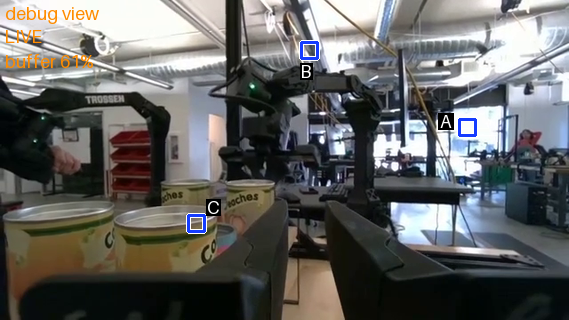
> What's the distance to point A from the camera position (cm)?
548 cm.
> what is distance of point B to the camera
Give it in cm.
358 cm.
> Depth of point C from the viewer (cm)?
19 cm.
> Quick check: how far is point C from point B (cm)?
371 cm.
